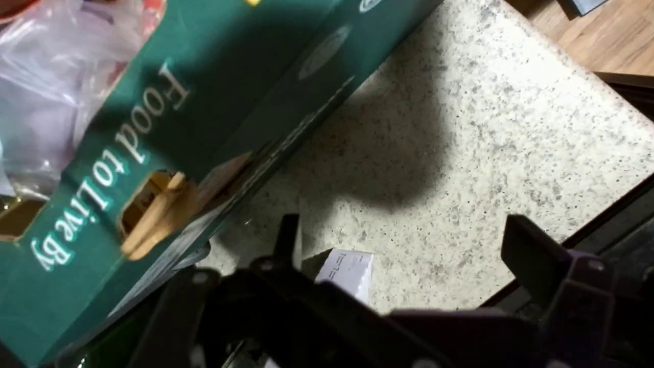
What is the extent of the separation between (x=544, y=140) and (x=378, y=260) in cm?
24.2

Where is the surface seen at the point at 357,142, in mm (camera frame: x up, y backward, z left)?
(52, -458, -34)

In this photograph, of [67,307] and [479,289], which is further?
[479,289]

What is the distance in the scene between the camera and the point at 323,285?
0.325ft

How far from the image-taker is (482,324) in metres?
0.09

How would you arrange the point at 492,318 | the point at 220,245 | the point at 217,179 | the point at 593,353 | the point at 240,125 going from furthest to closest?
1. the point at 220,245
2. the point at 217,179
3. the point at 240,125
4. the point at 492,318
5. the point at 593,353

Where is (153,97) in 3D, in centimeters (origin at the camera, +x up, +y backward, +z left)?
(4.1, -17.5, 8.2)

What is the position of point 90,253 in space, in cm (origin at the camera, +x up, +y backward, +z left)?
(-4.0, -21.7, 13.9)

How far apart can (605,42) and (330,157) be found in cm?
99.0

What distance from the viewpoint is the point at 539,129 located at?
1.313 ft

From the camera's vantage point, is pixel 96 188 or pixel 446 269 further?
pixel 446 269

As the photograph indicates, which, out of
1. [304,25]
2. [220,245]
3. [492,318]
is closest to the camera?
[492,318]

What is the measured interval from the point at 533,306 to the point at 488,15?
316 millimetres

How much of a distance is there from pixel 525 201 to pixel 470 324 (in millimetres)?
384

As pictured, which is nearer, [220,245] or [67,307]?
[67,307]

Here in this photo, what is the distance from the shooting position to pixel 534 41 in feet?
1.24

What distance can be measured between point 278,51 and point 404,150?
0.31 meters

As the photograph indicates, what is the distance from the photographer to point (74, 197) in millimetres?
205

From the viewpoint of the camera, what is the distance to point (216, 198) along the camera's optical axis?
0.908ft

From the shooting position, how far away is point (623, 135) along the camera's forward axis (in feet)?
1.25

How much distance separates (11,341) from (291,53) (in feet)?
0.90

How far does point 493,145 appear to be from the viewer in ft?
1.37

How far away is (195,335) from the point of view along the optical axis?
86 mm
